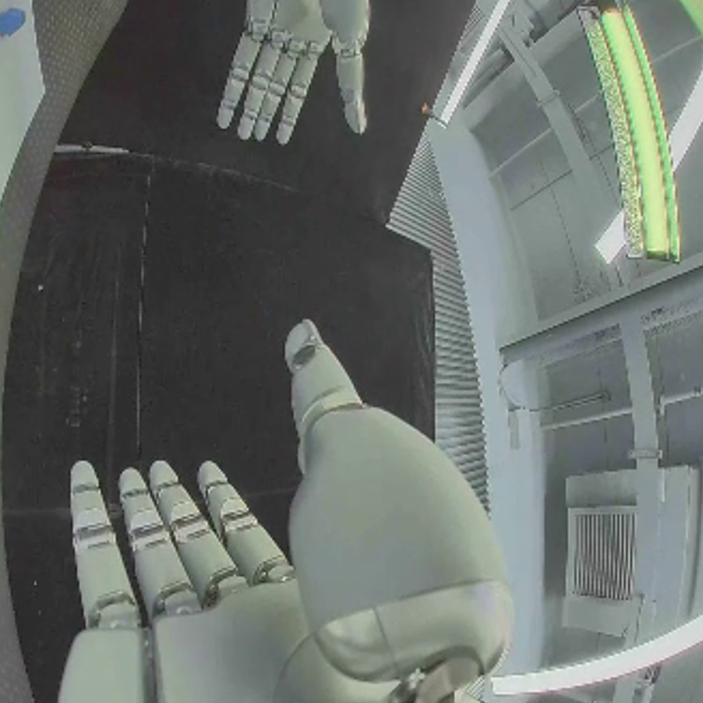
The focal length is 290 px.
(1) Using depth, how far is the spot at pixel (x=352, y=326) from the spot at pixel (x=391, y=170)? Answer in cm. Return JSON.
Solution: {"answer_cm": 59.0}
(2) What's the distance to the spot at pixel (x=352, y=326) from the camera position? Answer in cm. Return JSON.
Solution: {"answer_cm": 104.0}
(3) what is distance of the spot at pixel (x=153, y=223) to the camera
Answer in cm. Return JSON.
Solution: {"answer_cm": 69.3}
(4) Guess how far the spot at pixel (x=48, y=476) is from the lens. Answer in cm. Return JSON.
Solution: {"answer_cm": 43.0}
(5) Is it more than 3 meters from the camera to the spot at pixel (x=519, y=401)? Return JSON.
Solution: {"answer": false}
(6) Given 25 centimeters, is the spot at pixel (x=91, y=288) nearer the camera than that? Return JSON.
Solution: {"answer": false}
